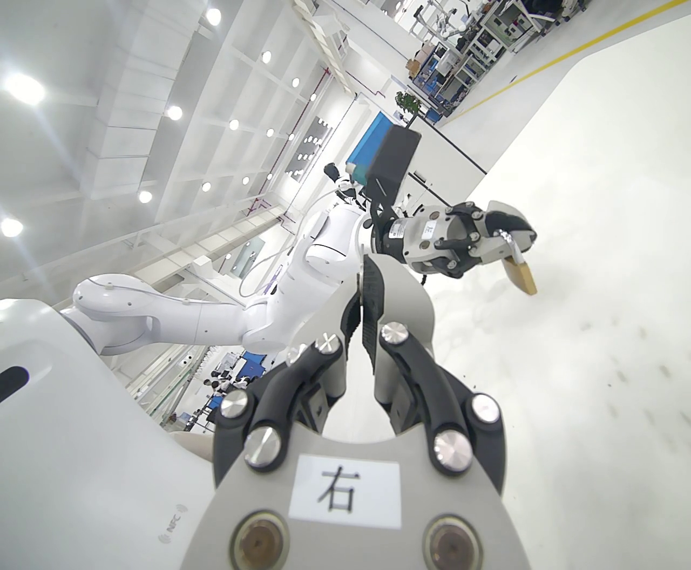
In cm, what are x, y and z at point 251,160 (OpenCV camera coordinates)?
(-217.5, -239.0, 556.0)

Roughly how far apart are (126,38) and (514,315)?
3899mm

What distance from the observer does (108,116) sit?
257.1 centimetres

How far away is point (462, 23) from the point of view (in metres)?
4.466

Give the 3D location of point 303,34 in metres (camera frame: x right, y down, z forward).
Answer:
(-0.883, -4.347, 4.566)

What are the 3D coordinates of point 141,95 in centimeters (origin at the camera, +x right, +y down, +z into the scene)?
(-244.8, -201.7, 275.8)

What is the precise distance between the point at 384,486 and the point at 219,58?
4863 millimetres

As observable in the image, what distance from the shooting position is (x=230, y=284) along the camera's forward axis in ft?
17.248

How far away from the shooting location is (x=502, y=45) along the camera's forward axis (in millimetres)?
4288

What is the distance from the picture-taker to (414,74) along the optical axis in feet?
16.211

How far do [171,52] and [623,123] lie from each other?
163.13 inches

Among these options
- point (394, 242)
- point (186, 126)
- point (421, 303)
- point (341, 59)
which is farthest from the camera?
point (341, 59)

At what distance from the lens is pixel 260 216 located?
6281mm

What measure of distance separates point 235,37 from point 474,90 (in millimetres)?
4780

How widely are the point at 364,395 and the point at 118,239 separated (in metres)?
4.544

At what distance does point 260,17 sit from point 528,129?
15.872 feet

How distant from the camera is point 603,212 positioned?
0.795 ft

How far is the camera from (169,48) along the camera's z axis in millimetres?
2679

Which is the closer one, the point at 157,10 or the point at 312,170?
the point at 157,10

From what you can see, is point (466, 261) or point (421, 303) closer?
point (421, 303)

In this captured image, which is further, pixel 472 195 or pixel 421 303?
pixel 472 195

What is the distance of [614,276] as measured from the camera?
200 mm

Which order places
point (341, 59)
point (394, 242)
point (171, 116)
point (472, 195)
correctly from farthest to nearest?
point (341, 59), point (171, 116), point (472, 195), point (394, 242)
